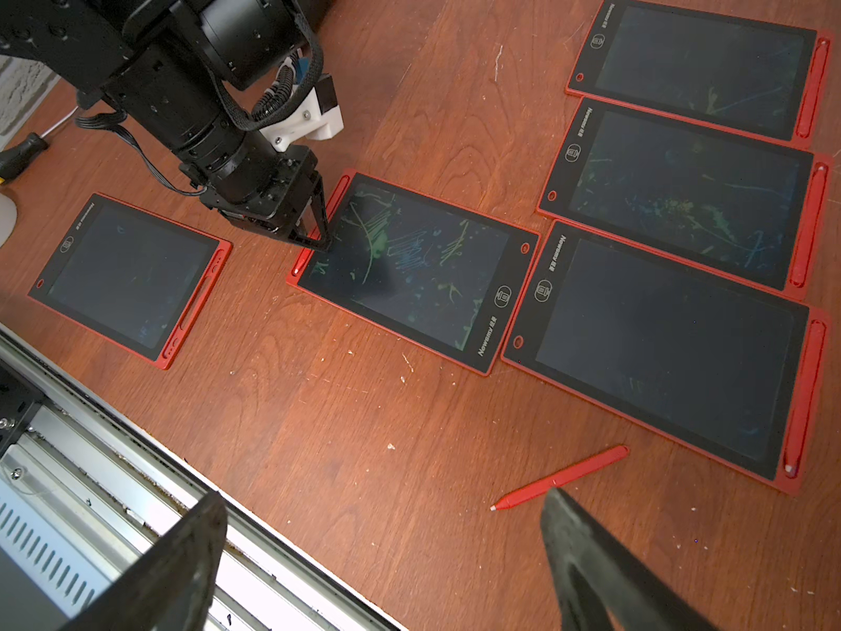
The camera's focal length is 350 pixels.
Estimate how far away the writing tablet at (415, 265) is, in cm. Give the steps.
Physical size ~ 13.7 cm
Opposite edges: (386, 329), (445, 201)
Size in the image = sqrt((445 - 386)**2 + (329 - 201)**2) = 141 px
Depth = focal length * physical size / size in the image = 350 * 13.7 / 141 = 34.0 cm
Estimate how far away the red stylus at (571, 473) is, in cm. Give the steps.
Physical size ~ 11.8 cm
Opposite edges: (490, 509), (628, 449)
Size in the image = sqrt((628 - 490)**2 + (509 - 449)**2) = 150 px
Depth = focal length * physical size / size in the image = 350 * 11.8 / 150 = 27.5 cm
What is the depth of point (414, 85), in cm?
41.2
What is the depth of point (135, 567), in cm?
6.5
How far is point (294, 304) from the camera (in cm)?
35.5
